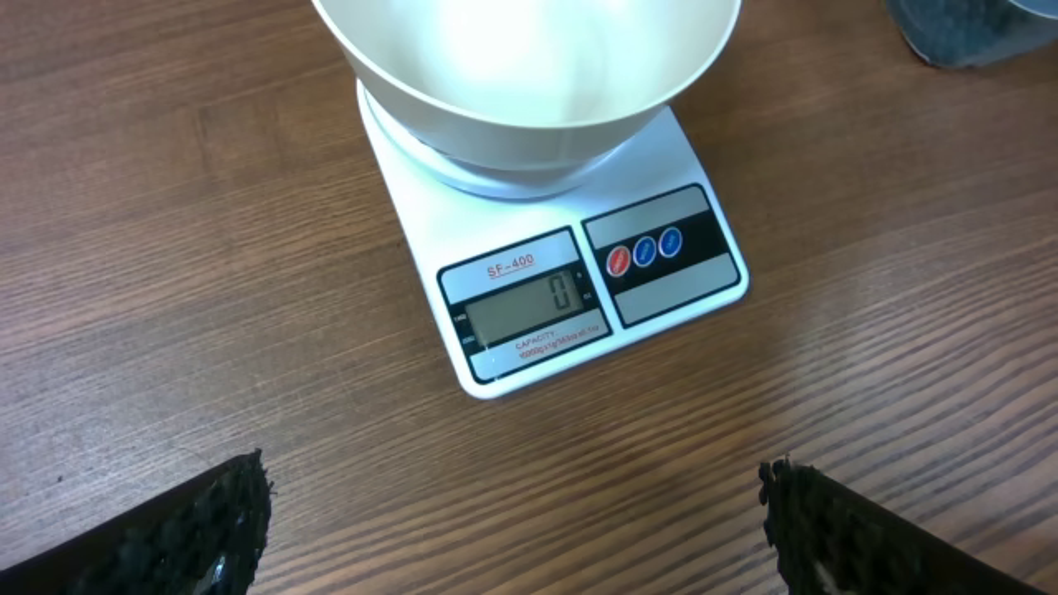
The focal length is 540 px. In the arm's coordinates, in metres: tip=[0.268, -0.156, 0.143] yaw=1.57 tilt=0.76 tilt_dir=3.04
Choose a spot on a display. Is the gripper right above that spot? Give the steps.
Display: at (541, 299)
Spot straight below the gripper: (493, 475)
Gap right in the picture ~ 0.019 m
Gap up in the picture ~ 0.077 m
Picture right, in the arm's axes = (cos(yaw), sin(yaw)) = (cos(1.57), sin(1.57)) = (0.001, 1.000)
Picture up, in the arm's axes = (-sin(yaw), cos(yaw)) = (-1.000, 0.001)
Move = gap right * picture right + gap up * picture up = 0.019 * (0.001, 1.000) + 0.077 * (-1.000, 0.001) = (-0.077, 0.019) m
Goal = tip + move = (0.268, -0.156) + (-0.077, 0.019) = (0.191, -0.137) m
Length of the move = sqrt((-0.077)**2 + 0.019**2) = 0.079 m
Lined up (within 0.02 m)? 0.079 >= 0.02, so no
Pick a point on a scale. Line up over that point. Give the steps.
Scale: at (564, 273)
Spot straight below the gripper: (493, 475)
Gap right in the picture ~ 0.030 m
Gap up in the picture ~ 0.090 m
Picture right, in the arm's axes = (cos(yaw), sin(yaw)) = (cos(1.57), sin(1.57)) = (0.001, 1.000)
Picture up, in the arm's axes = (-sin(yaw), cos(yaw)) = (-1.000, 0.001)
Move = gap right * picture right + gap up * picture up = 0.030 * (0.001, 1.000) + 0.090 * (-1.000, 0.001) = (-0.090, 0.030) m
Goal = tip + move = (0.268, -0.156) + (-0.090, 0.030) = (0.178, -0.126) m
Length of the move = sqrt((-0.090)**2 + 0.030**2) = 0.095 m
Lined up before moving (within 0.02 m)? 0.095 >= 0.02, so no
